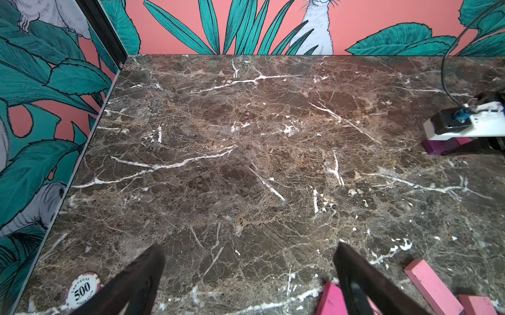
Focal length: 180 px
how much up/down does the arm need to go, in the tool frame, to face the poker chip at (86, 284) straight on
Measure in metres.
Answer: Down: 0.169 m.
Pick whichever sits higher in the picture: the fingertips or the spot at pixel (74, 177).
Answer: The spot at pixel (74, 177).
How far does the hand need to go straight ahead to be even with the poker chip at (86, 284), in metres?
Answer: 0.075 m.
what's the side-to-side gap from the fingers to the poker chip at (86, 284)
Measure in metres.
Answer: Left: 0.217 m.
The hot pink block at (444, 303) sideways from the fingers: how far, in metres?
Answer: Right: 0.260 m.
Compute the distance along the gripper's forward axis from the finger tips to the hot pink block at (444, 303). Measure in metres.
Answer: 0.062 m.
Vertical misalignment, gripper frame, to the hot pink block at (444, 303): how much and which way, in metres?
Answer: Down: 0.185 m.
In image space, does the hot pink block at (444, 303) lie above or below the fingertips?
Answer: Below.
